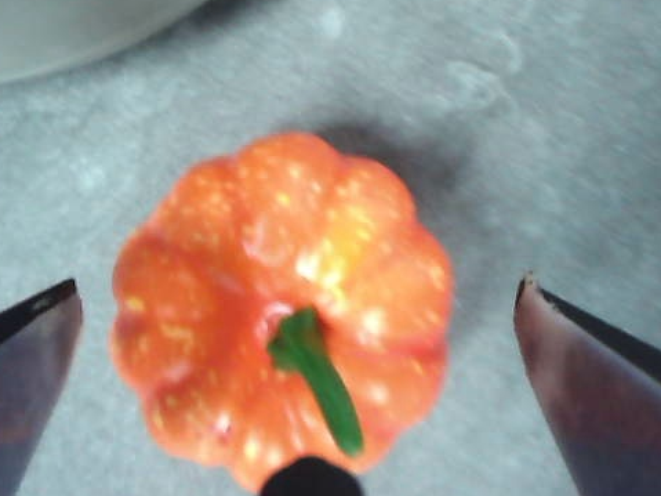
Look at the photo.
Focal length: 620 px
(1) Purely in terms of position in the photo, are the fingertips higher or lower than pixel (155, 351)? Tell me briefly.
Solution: The fingertips are higher in the photo.
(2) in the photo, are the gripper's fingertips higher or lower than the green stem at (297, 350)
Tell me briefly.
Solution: In the photo, the gripper's fingertips appear higher than the green stem at (297, 350).
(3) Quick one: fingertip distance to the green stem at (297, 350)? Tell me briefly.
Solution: The separation between the fingertips and the green stem at (297, 350) measures 13mm.
